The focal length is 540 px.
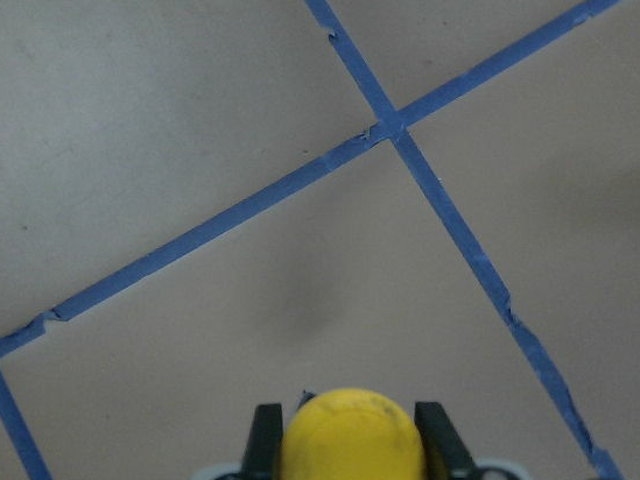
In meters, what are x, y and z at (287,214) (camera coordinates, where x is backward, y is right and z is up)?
(-0.277, -0.017, 0.013)

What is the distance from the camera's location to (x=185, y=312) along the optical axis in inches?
10.72

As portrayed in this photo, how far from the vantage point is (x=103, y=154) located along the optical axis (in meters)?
0.283

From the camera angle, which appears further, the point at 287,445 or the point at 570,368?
the point at 570,368

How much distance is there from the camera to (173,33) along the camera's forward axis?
0.291m

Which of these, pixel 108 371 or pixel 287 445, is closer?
pixel 287 445

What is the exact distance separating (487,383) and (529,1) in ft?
0.652

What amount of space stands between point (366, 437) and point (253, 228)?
0.155 meters

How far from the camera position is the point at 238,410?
266mm

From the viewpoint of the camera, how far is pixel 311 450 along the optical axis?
0.139 metres

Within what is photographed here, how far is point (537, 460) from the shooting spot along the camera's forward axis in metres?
0.260

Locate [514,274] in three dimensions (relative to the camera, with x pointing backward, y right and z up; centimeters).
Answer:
(-27.1, 9.6, -1.7)

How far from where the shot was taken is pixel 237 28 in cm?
29.0

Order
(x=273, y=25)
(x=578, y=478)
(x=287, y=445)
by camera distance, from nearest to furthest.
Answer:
1. (x=287, y=445)
2. (x=578, y=478)
3. (x=273, y=25)

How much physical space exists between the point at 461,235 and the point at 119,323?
178 millimetres

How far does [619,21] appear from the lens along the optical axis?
28.5cm

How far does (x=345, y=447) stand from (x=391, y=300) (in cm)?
13.7

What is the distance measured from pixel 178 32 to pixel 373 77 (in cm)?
10.7

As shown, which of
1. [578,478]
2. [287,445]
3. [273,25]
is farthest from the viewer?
[273,25]

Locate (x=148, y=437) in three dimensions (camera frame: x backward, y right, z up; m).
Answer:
(-0.265, -0.084, -0.097)

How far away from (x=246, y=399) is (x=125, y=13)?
215 mm

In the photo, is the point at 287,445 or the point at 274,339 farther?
the point at 274,339

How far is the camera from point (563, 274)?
270mm
